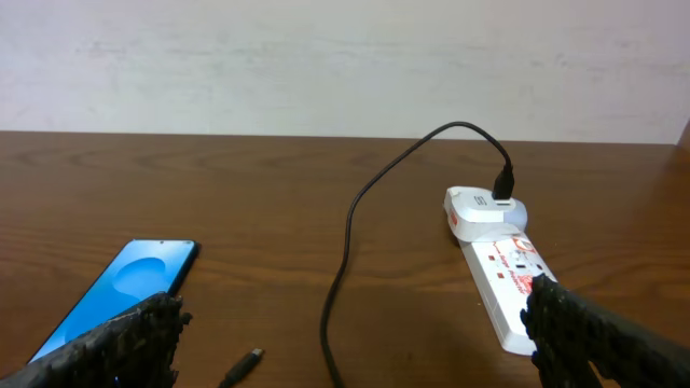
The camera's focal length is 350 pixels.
Suppose something hits the phone on the side next to the white adapter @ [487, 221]. Does the phone move right or left in the image?
Left.

Approaching the phone to sweep it over to the white adapter: come at it from the right or left, in camera terms?
Left.

